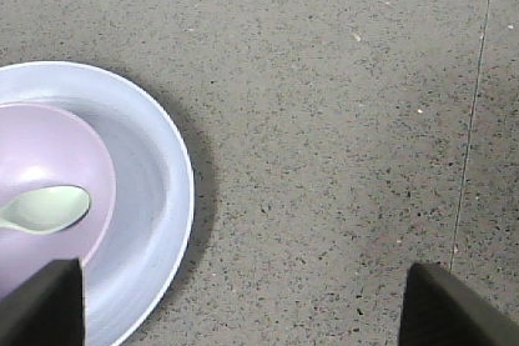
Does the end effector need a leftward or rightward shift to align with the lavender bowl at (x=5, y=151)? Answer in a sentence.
The side of the gripper that the lavender bowl at (x=5, y=151) is on is the left.

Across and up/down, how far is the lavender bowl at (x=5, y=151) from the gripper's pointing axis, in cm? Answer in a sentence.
The alignment correction needed for the lavender bowl at (x=5, y=151) in the gripper frame is 15.8 cm to the left and 7.9 cm down.

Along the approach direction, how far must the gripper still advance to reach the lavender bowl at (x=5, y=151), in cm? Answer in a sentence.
The gripper's remaining advance to be level with the lavender bowl at (x=5, y=151) is 28.4 cm.

